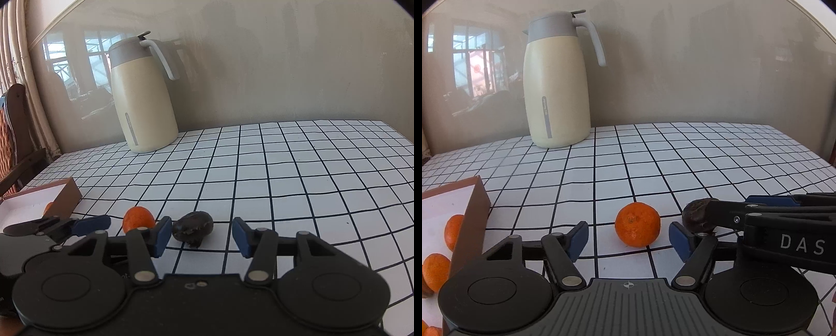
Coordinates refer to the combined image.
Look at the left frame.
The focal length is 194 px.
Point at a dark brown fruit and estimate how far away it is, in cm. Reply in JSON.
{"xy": [192, 228], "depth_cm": 17.5}
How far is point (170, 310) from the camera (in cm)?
4.3
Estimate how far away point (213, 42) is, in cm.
38.9
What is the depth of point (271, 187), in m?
0.244
